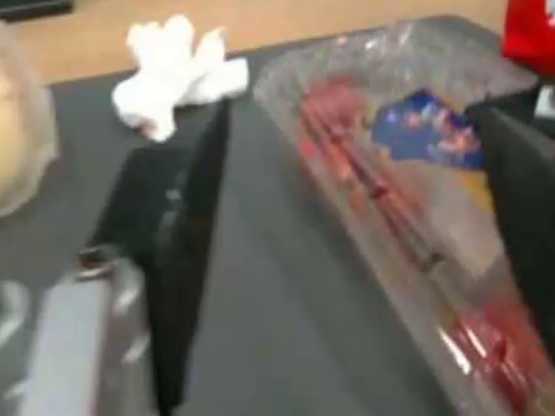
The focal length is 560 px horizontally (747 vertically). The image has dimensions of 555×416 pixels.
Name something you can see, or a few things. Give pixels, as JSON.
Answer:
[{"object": "clamshell", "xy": [403, 194]}]

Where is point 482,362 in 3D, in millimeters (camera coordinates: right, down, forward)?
(67, 38, 181)

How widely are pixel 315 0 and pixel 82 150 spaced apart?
1.009 feet

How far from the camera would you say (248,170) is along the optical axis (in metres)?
0.30

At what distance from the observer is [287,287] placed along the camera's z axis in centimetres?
23.2

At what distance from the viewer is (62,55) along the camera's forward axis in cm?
42.0

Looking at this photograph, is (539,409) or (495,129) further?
(539,409)

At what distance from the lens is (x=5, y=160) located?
24.3cm

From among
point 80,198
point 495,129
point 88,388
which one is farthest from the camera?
point 80,198

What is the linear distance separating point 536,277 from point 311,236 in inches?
6.25

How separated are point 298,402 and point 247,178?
0.12 meters

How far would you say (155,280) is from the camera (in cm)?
8.4

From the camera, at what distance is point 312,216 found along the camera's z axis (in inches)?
10.58

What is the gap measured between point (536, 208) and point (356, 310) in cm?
12.7

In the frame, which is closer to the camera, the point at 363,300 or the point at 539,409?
the point at 539,409

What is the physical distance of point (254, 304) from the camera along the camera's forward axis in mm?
225

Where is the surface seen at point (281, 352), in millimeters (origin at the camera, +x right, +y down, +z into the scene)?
(2, 39, 208)

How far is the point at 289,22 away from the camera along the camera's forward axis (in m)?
0.49
